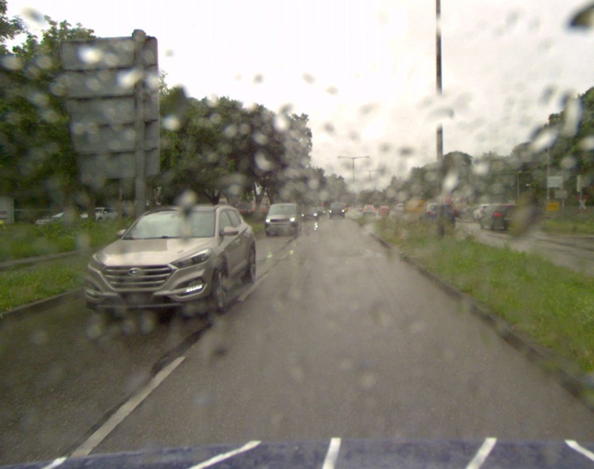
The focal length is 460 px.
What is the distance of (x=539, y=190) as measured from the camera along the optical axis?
6427 centimetres

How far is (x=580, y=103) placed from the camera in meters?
58.9

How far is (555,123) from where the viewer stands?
60987 mm

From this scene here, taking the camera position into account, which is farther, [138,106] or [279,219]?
[279,219]

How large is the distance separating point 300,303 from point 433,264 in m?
3.64

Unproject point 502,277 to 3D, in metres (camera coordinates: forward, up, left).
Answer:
(7.60, -0.74, -3.55)

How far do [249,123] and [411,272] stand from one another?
1674 inches

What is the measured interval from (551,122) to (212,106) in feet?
151

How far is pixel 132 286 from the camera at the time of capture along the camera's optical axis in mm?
6353

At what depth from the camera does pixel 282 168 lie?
50.7 metres

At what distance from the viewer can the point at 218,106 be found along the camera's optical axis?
173 ft

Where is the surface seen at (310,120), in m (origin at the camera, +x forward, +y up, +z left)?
(52.49, 13.25, -1.86)

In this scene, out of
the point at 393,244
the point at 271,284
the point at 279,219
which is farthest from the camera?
the point at 279,219

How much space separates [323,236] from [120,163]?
12265 millimetres

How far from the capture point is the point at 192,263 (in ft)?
21.4

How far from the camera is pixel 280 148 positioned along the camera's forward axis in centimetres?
4853

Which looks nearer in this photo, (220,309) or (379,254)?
(220,309)

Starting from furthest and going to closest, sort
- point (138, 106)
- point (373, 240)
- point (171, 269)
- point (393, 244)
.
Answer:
point (373, 240) → point (393, 244) → point (138, 106) → point (171, 269)

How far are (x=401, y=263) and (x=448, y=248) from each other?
1499 millimetres

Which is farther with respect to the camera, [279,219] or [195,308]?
[279,219]

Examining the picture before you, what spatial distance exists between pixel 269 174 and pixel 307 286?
46855 millimetres

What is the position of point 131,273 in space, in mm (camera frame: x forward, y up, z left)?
(6423, -504, 2177)

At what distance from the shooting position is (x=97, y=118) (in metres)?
14.6
